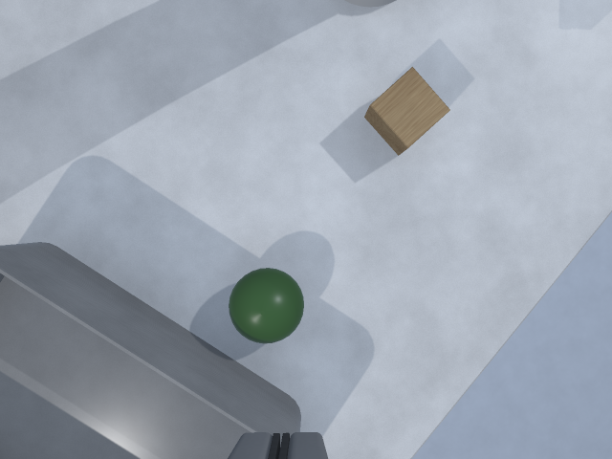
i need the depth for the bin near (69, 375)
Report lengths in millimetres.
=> I'd estimate 390 millimetres.
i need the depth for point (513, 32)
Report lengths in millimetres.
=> I'd estimate 377 millimetres.
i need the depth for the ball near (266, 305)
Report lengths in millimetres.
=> I'd estimate 331 millimetres.
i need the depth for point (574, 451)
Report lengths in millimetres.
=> I'd estimate 1172 millimetres.
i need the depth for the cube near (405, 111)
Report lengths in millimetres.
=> I'd estimate 339 millimetres.
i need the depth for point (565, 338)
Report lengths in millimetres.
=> I'd estimate 1165 millimetres.
